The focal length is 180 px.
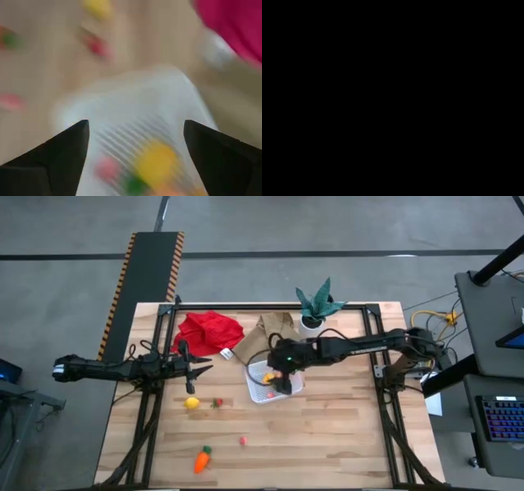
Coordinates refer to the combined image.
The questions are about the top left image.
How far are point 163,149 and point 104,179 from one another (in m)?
0.09

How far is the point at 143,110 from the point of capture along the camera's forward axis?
268mm

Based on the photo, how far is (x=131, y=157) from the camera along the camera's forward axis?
24.3 centimetres

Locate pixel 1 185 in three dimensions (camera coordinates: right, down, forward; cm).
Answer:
(-2.9, 2.0, 3.9)

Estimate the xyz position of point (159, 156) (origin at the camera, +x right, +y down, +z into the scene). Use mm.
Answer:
(32, 68, 207)

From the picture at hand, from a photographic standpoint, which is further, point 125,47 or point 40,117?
point 125,47

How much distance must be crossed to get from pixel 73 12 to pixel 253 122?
366 mm

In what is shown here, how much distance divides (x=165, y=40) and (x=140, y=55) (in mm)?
55

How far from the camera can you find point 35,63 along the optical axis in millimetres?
311

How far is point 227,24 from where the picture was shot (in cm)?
31.1

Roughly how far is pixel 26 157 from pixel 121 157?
0.19m

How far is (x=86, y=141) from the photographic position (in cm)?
10.0

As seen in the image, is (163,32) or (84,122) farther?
(163,32)

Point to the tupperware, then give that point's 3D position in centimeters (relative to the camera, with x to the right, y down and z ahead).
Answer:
(131, 116), at (0.0, 2.8, 26.6)

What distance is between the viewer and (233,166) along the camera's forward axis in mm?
69

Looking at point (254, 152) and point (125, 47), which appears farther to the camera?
point (125, 47)

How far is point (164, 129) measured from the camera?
0.840 ft

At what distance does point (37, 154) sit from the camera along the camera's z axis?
0.209 feet
